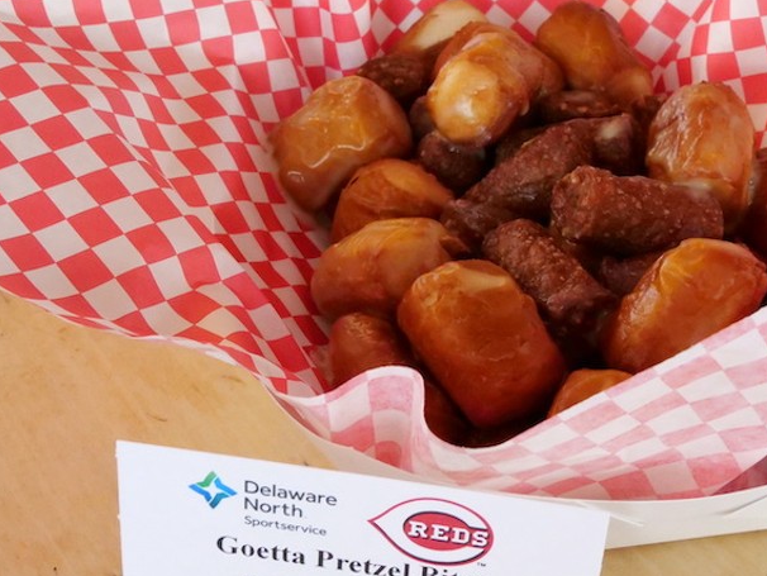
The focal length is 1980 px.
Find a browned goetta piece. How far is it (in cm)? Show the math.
Pixel: (632, 212)
Endpoints: (552, 205), (724, 219)
Size in the image = √((724 - 552)² + (219 - 205)²) = 173 px
Physical size ≈ 4.2 cm
Depth = focal length × physical size / size in the image = 1980 × 4.2 / 173 = 48.1 cm
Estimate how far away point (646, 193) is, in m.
0.480
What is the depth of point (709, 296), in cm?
45.0
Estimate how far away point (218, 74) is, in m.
0.541
